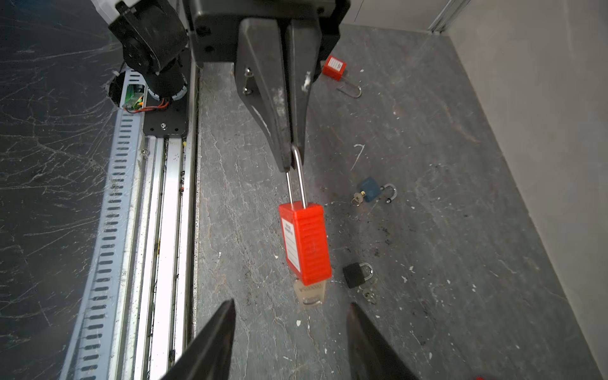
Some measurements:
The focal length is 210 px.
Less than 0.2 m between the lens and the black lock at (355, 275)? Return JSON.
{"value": false}
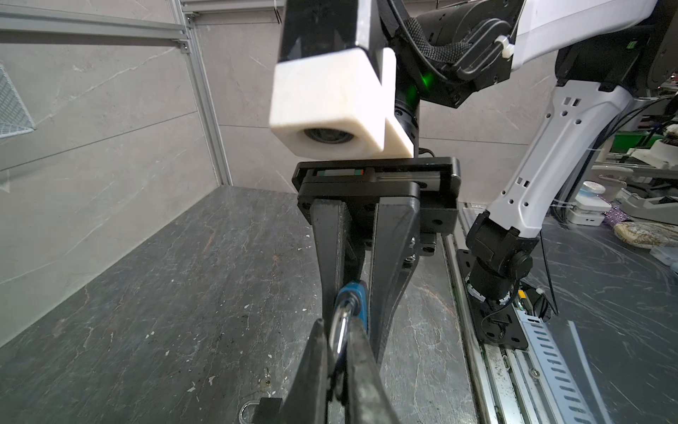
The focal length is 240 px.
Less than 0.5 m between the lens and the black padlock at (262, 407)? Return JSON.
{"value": true}
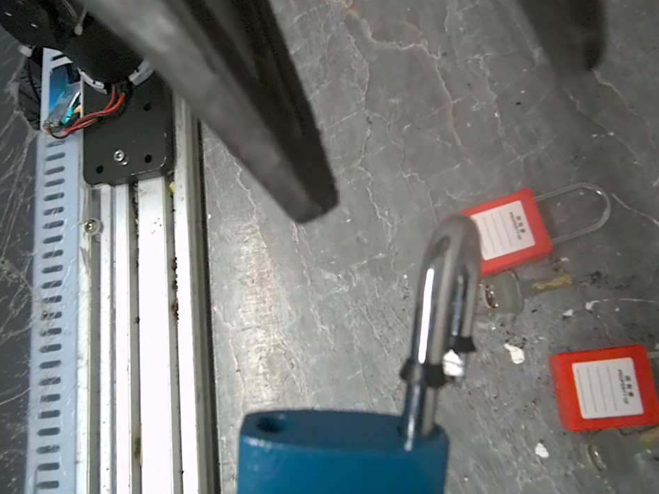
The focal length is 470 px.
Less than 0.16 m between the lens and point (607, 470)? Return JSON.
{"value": false}
